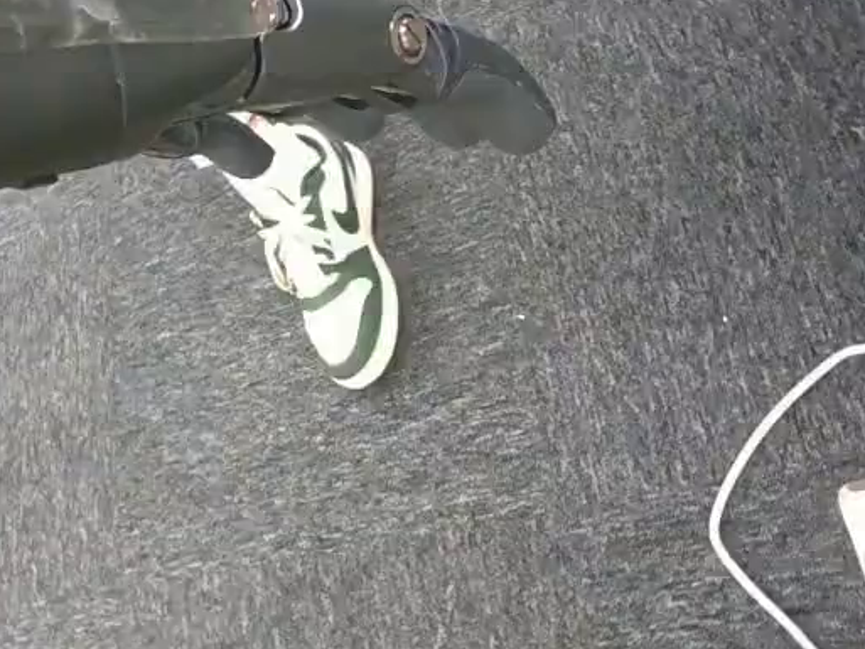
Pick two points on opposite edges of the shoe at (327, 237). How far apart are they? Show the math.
Real span ≈ 10.0 cm
Endpoints: (269, 265), (371, 218)
Span in pixels = √((371 - 269)² + (265 - 218)²) = 112 px
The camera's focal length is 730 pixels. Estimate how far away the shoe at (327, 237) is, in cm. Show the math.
Distance from the camera = focal length × real span / span in pixels = 730 × 10.0 / 112 = 65.2 cm
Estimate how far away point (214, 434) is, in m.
0.713
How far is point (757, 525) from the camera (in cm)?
48.0
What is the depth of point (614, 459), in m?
0.531
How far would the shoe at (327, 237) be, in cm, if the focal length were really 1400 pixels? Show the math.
Distance from the camera = focal length × real span / span in pixels = 1400 × 10.0 / 112 = 125.0 cm
